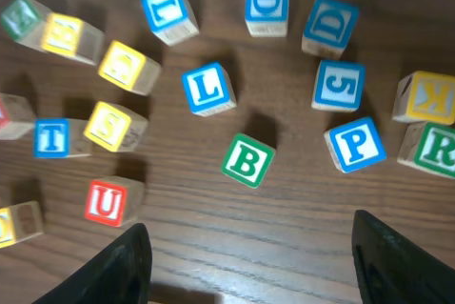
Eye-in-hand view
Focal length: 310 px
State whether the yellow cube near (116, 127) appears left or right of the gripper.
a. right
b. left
b. left

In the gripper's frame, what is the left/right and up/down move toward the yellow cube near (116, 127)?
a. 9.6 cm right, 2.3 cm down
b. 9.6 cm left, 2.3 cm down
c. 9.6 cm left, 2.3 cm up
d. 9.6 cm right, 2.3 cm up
b. 9.6 cm left, 2.3 cm down

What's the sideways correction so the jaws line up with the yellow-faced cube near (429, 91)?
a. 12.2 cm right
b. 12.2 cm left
a. 12.2 cm right

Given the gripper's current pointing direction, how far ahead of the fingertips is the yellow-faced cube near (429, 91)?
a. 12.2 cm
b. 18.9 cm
a. 12.2 cm

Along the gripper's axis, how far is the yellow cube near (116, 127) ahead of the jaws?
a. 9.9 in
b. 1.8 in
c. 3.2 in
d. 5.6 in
d. 5.6 in

